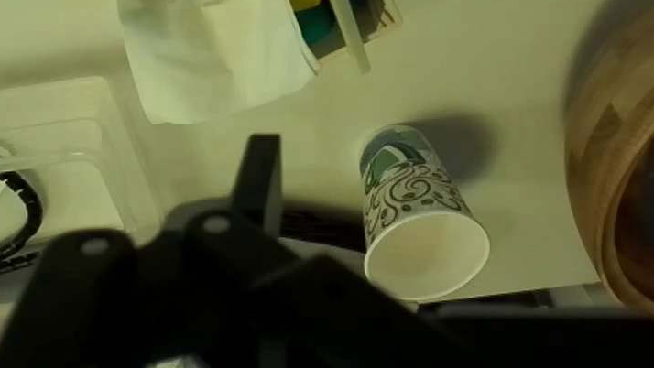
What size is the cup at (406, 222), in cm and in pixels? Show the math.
Real size ≈ 12.2 cm
Opposite edges: (362, 154), (451, 292)
Size in pixels = √((451 - 362)² + (292 - 154)²) = 164 px
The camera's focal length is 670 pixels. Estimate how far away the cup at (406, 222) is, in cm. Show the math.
Distance from the camera = focal length × real size / size in pixels = 670 × 12.2 / 164 = 49.8 cm
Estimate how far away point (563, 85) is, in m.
0.535
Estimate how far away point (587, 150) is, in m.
0.432
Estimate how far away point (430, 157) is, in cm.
50.4
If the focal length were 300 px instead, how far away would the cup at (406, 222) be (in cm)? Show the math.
Distance from the camera = focal length × real size / size in pixels = 300 × 12.2 / 164 = 22.3 cm
